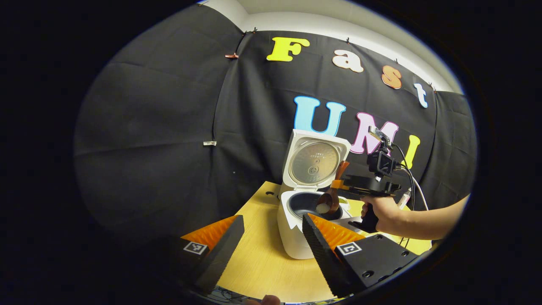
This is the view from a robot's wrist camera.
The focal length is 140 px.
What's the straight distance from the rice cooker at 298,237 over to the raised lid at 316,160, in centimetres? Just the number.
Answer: 30.8
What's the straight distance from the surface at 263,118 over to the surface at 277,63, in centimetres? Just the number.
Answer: 46.6
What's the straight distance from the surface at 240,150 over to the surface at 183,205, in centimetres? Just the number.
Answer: 57.6
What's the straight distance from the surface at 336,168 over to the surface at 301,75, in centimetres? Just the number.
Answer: 68.5
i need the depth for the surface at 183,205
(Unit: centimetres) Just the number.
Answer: 67.7
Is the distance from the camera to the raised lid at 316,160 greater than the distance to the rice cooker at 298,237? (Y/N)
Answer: Y
